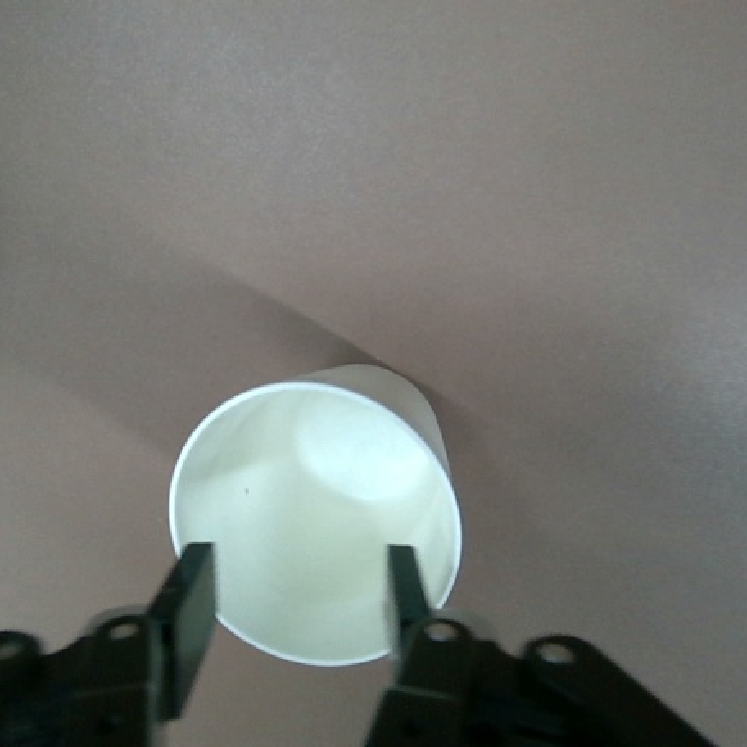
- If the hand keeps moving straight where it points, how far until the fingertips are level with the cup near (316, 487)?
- 7.4 centimetres
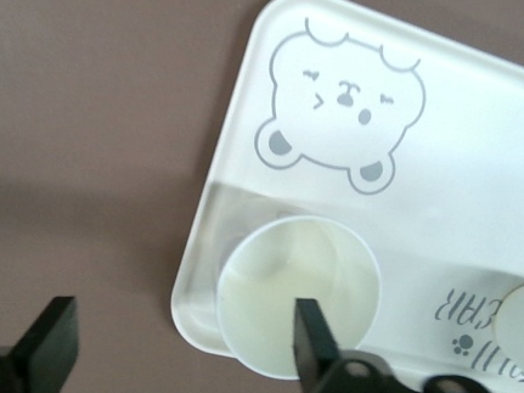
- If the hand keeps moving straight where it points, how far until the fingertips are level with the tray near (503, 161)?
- 14.9 centimetres
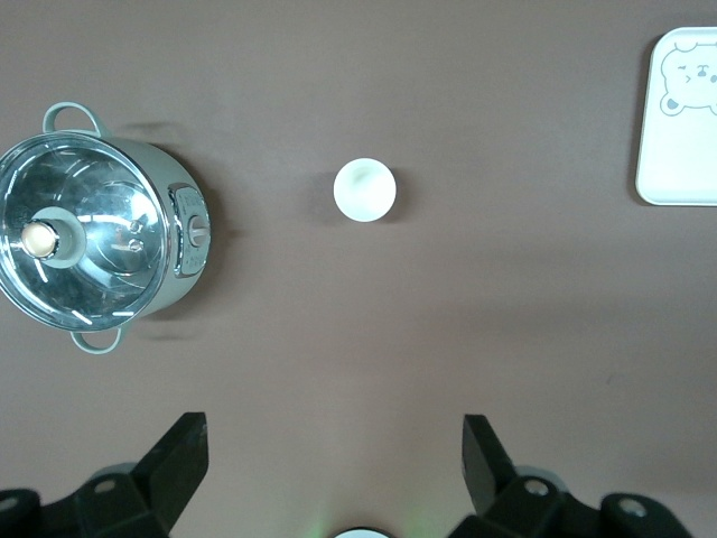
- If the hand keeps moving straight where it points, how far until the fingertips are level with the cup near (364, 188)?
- 40.5 centimetres
